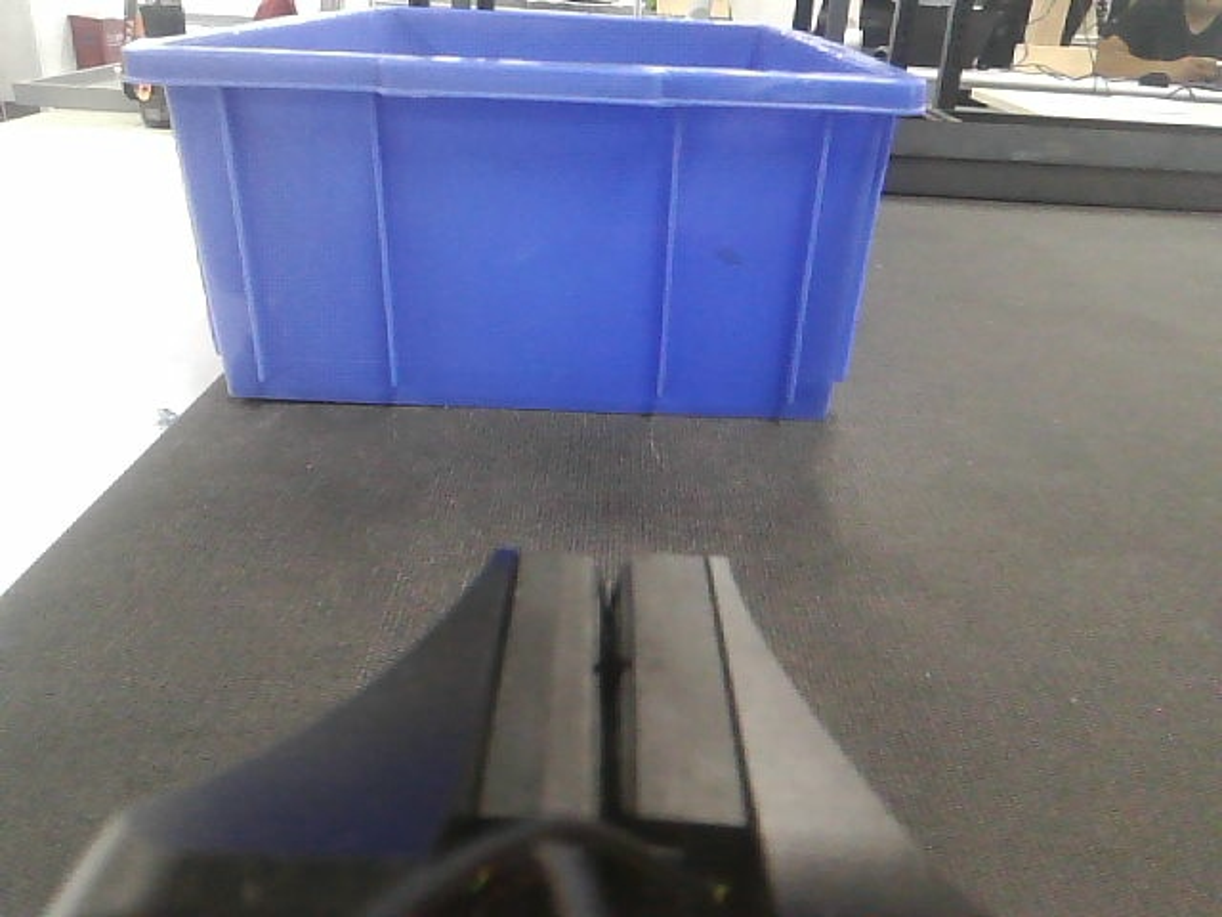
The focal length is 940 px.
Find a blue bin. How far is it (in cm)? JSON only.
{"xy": [478, 209], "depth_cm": 44.0}
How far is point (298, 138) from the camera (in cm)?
42.4
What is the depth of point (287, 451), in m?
0.441
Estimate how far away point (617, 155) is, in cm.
42.8
